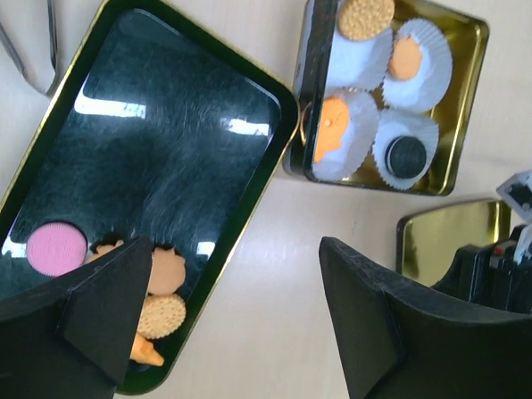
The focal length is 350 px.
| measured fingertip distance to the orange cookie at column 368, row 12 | 265 millimeters |
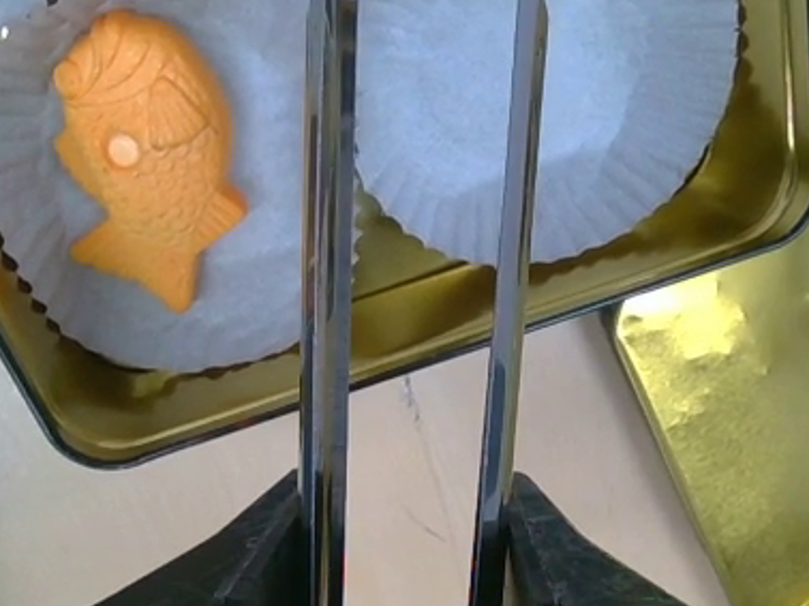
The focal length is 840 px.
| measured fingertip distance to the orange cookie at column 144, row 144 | 92 millimeters |
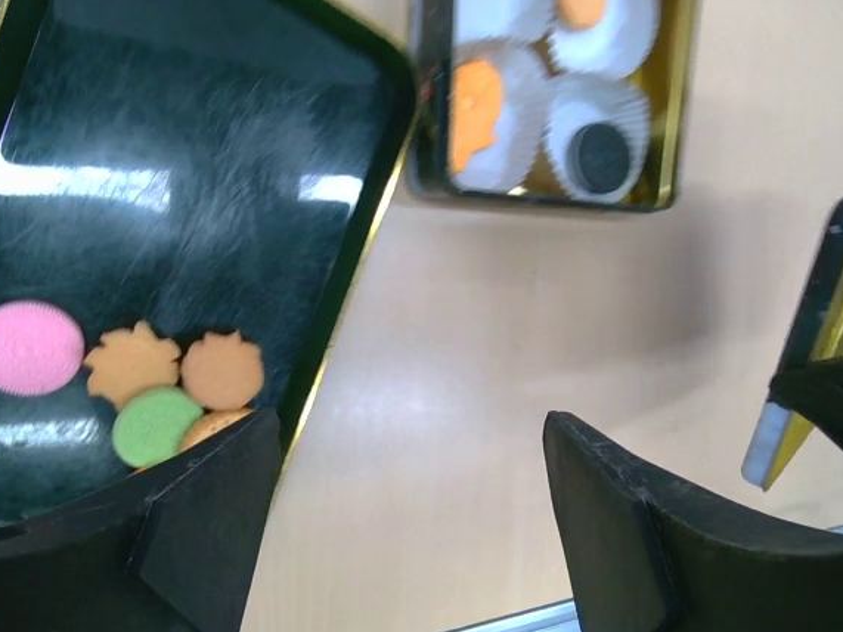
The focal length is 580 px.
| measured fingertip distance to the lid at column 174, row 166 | 216 millimeters |
